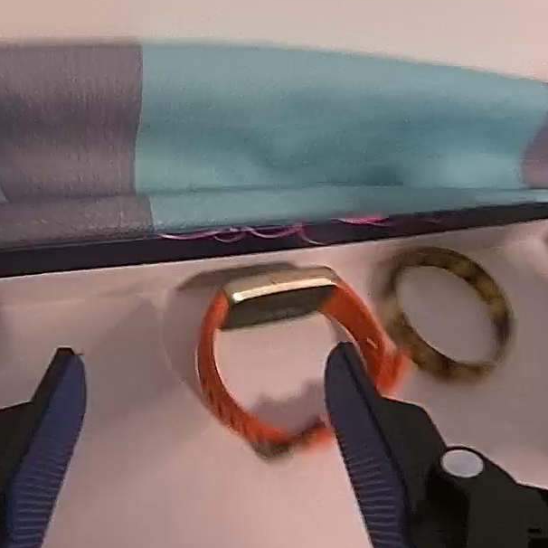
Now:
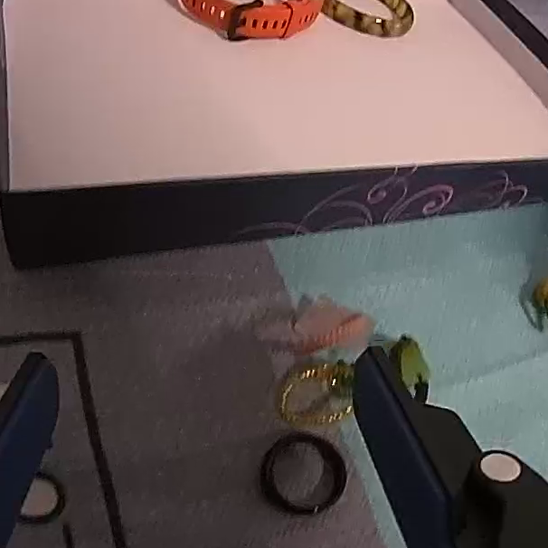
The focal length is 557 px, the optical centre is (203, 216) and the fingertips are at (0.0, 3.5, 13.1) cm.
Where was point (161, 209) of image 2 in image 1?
out of view
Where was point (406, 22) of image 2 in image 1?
[503, 333]
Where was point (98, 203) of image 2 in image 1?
out of view
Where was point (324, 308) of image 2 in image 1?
out of view
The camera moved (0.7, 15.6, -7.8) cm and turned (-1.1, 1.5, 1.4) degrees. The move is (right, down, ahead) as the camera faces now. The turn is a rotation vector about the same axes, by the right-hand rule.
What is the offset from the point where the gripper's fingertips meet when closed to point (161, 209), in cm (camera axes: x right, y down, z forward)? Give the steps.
Match in image 1: out of view, so can't triangulate
Depth: about 14.9 cm
Right of the camera = (x - centre x) * depth / focal length = (161 - 203) * 14.9 / 557 = -1.1 cm
Down from the camera = (y - centre y) * depth / focal length = (209 - 216) * 14.9 / 557 = -0.2 cm
From the fingertips = (right, down, depth) - fingertips = (-1.1, -0.2, 14.9) - (0.0, 3.5, 13.1) = (-1.1, -3.7, 1.8) cm
Would the fingertips close on that exact spot? no
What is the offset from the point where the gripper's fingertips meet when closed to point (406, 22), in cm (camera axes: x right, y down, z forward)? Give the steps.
Match in image 1: (503, 333)
Lens distortion: too large to triangulate
Depth: about 28.4 cm
Right of the camera: about 11.4 cm
Down from the camera: about -10.9 cm
From the fingertips = (right, down, depth) - fingertips = (11.4, -10.9, 28.4) - (0.0, 3.5, 13.1) = (11.4, -14.4, 15.3) cm
Would the fingertips close on that exact spot? no
